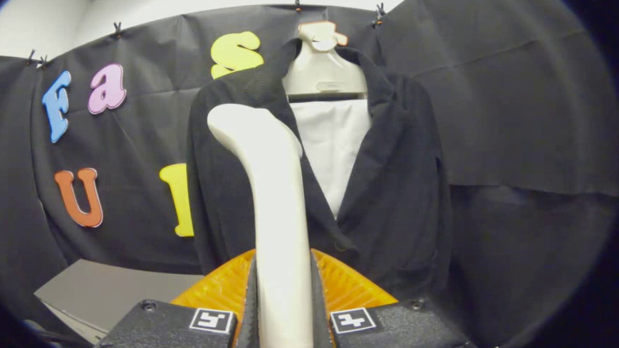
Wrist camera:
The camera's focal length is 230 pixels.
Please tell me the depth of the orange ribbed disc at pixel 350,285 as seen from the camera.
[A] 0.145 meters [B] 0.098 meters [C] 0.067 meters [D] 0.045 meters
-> [B] 0.098 meters
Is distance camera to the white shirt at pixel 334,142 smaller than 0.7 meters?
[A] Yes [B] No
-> [A] Yes
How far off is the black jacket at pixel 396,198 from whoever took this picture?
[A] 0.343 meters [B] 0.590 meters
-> [A] 0.343 meters
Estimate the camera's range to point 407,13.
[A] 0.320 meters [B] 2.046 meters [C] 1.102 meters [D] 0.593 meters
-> [D] 0.593 meters
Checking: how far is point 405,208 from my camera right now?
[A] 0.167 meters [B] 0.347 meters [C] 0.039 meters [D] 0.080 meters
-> [B] 0.347 meters
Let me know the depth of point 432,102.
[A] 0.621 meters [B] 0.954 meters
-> [A] 0.621 meters
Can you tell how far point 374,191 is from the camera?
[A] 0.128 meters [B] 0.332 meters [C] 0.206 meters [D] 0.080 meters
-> [B] 0.332 meters
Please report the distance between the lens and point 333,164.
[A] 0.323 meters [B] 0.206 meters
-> [A] 0.323 meters
